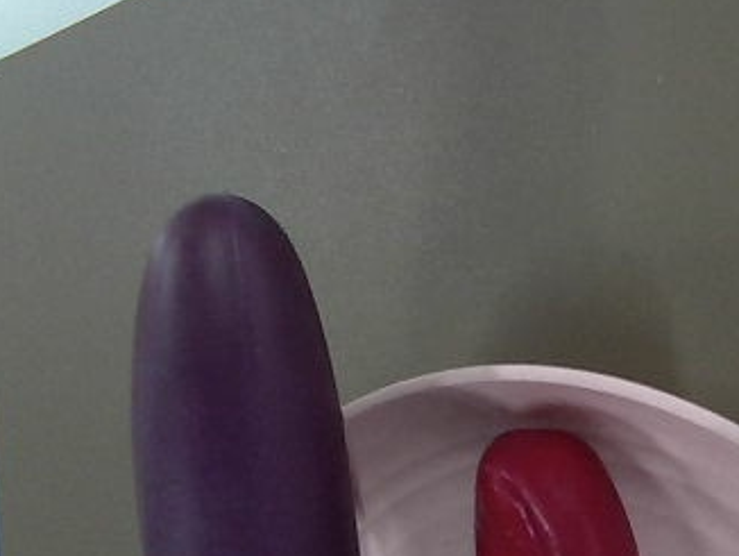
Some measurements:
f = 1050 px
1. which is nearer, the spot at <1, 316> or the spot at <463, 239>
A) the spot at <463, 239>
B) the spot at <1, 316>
A
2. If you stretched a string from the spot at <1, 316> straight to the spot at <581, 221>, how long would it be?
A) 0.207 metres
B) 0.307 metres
A
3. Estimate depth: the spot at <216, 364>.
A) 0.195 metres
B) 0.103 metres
A
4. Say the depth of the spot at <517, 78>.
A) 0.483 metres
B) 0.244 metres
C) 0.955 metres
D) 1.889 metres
B
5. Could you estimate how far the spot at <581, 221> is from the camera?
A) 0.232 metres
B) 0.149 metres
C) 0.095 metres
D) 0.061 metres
A
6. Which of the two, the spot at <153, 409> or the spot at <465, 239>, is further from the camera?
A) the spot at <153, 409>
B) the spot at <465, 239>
B
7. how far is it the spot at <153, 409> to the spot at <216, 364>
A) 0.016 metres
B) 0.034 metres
A
